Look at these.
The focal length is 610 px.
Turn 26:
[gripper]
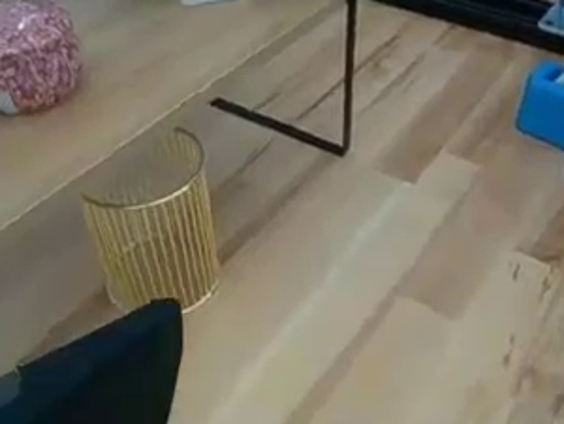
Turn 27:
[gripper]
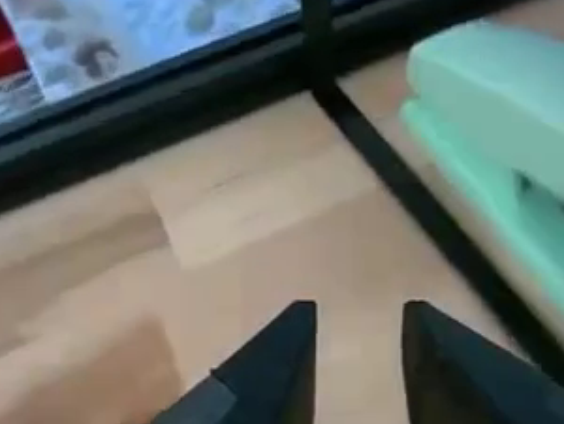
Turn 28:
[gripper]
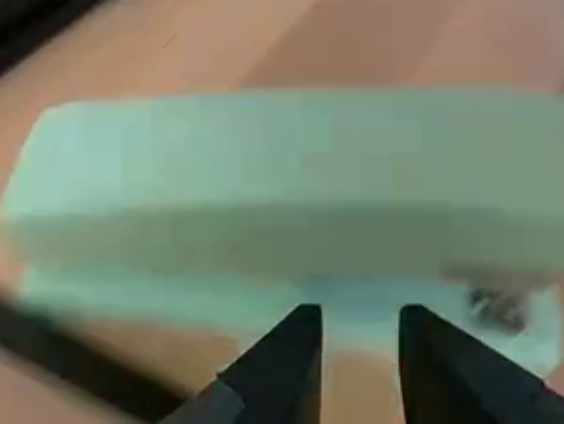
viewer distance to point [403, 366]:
0.094 m.
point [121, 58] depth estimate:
0.189 m.
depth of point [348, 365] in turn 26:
0.382 m.
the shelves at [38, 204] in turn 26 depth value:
0.277 m.
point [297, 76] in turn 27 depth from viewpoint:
0.234 m.
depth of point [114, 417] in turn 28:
0.124 m.
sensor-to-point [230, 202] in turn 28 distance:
0.136 m.
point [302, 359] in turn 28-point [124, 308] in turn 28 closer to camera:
Point [302, 359] in turn 28.
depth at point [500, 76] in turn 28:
0.208 m.
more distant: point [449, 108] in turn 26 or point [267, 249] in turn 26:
Point [449, 108] in turn 26.
